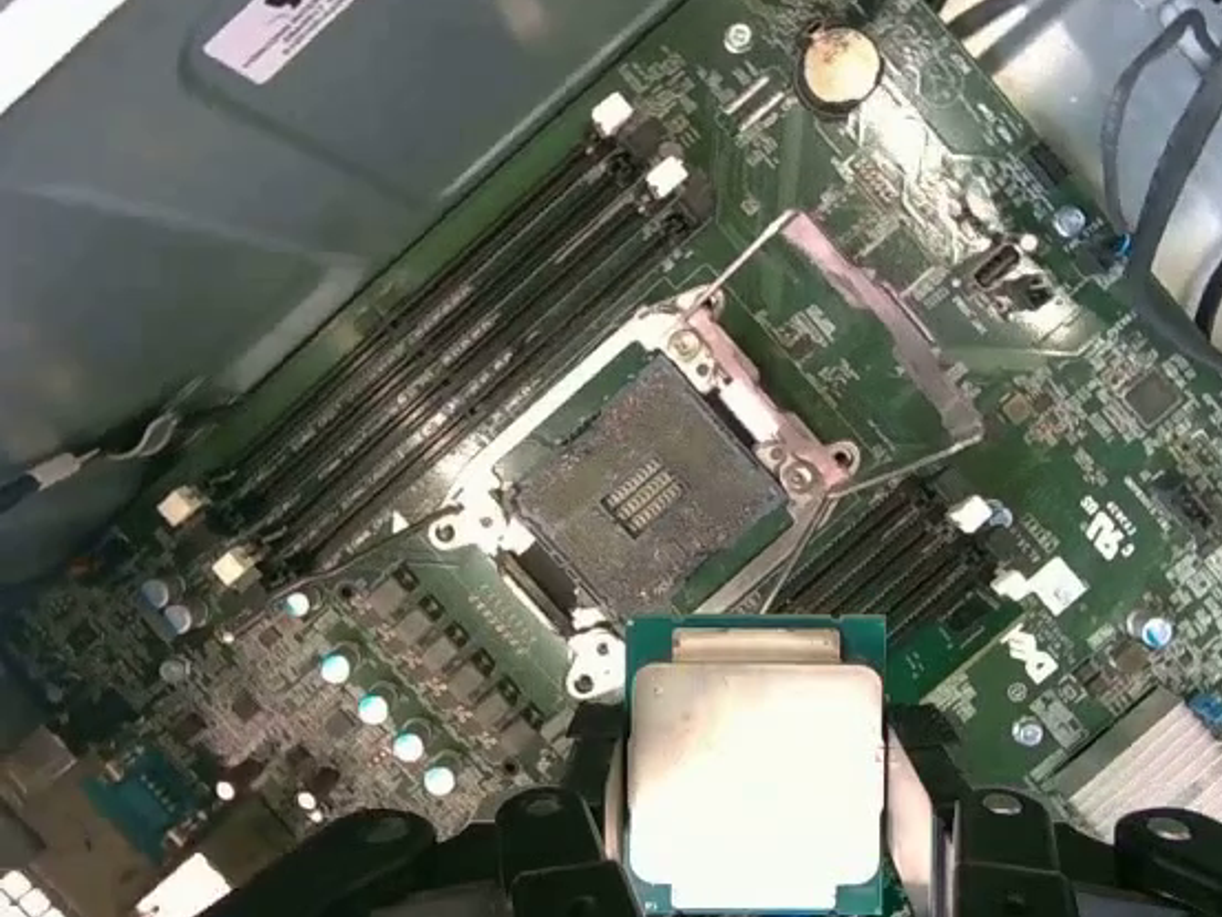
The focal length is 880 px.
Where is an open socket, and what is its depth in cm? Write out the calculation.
Position in the image: (644, 493)
Edge pixels: (550, 390), (702, 561)
Size in pixels = √((702 - 550)² + (561 - 390)²) = 229 px
True size ≈ 6.2 cm
Distance = focal length × true size / size in pixels = 880 × 6.2 / 229 = 23.8 cm
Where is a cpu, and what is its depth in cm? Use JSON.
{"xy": [756, 756], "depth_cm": 14.3}
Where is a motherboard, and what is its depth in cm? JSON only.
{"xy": [1147, 507], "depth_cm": 24.2}
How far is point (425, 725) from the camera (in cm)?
24.1
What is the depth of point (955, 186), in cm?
23.5
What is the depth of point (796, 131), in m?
0.23
